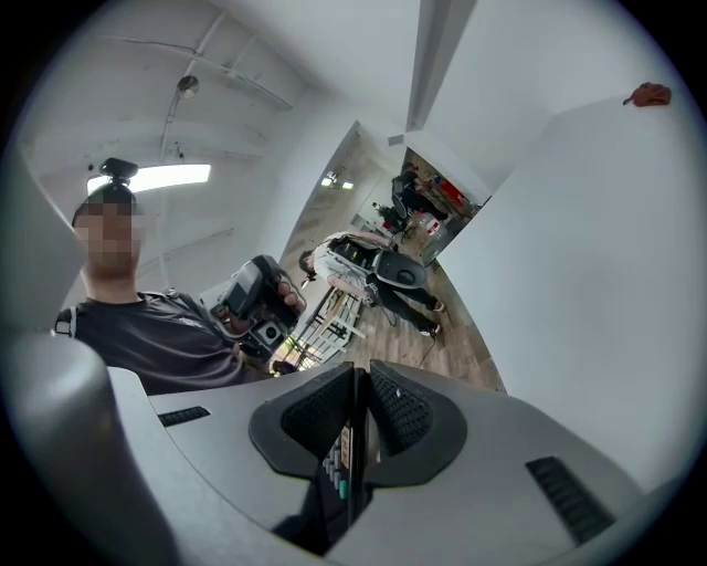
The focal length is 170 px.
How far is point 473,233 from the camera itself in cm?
50.7

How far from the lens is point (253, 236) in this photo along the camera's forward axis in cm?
241.3

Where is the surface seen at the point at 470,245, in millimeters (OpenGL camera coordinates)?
(382, 113, -492)

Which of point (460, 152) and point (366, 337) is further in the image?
point (366, 337)

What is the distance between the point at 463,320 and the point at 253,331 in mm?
1305

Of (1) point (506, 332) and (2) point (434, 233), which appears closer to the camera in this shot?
(1) point (506, 332)

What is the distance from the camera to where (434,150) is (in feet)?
4.694

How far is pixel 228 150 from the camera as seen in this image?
4.331ft

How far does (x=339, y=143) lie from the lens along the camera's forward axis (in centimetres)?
166.8

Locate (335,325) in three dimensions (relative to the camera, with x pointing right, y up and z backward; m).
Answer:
(-0.396, -0.867, -3.065)

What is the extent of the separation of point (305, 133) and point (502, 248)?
2416 millimetres

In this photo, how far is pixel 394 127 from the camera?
1.418 meters

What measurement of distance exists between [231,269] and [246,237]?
32.21 inches

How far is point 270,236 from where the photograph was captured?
2.365 metres

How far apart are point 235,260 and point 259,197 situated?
127.5cm

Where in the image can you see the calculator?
(340, 470)

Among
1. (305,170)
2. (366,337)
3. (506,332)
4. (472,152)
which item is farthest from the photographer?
(366,337)

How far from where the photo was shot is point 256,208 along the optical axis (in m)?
2.199
